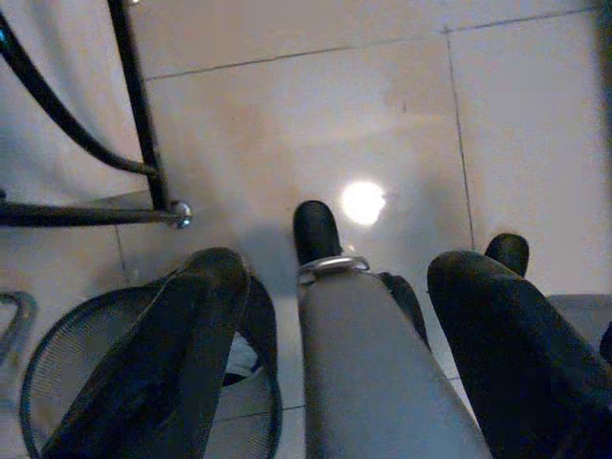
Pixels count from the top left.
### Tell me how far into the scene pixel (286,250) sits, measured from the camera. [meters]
Depth: 0.630 m.

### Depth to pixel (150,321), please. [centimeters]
Somewhere near 6.8 cm.

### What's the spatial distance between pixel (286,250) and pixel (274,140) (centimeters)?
Looks like 17.4 cm.

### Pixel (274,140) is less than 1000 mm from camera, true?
yes

